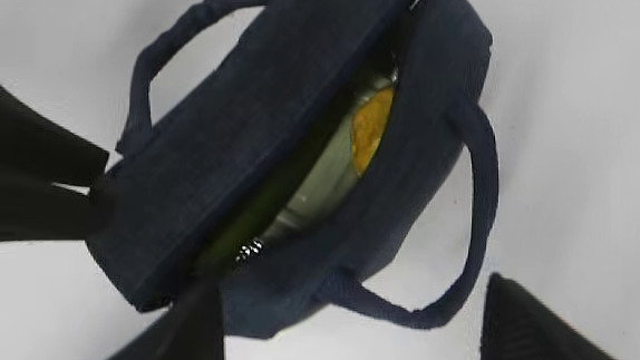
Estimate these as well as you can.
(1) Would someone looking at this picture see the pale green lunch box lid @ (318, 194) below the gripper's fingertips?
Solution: no
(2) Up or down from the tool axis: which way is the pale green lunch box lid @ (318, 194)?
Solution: down
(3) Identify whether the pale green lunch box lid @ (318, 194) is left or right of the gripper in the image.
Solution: left
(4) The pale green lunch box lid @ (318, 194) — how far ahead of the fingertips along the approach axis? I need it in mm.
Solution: around 126 mm
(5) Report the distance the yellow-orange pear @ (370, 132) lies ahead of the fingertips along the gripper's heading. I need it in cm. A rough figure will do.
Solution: around 14 cm
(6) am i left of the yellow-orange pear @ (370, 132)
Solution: yes
